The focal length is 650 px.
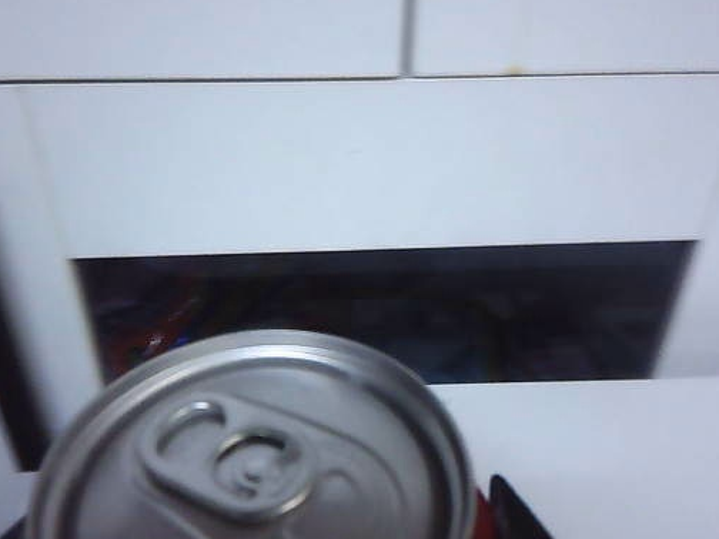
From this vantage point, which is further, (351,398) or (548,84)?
(548,84)

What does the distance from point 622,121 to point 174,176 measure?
0.170 metres

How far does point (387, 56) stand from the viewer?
22.2 centimetres

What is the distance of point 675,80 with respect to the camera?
0.243 metres

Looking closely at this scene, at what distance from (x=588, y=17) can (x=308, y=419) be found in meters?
0.190

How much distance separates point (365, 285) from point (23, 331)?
0.144m

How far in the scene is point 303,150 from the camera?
0.783ft

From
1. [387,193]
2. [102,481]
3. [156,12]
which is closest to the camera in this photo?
[102,481]

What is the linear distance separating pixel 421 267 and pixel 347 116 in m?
0.078

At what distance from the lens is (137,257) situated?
0.846ft

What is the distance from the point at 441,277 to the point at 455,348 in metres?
0.044

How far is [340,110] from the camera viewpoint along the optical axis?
0.232 m

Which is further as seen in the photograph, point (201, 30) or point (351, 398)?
point (201, 30)

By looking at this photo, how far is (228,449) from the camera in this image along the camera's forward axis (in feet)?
0.297

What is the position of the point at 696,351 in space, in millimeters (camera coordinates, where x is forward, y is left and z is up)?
(328, -165, -40)

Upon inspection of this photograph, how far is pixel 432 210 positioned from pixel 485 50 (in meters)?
0.065

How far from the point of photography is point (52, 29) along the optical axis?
0.666ft

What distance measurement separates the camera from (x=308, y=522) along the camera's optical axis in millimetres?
84

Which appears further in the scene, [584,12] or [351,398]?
[584,12]

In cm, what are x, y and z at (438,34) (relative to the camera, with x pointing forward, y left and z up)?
(22.1, -2.7, 8.0)

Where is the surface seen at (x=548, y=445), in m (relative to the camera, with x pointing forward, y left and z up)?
(0.237, -0.067, -0.063)

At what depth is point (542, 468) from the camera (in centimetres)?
22.8

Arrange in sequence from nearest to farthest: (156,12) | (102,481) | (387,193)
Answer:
(102,481)
(156,12)
(387,193)
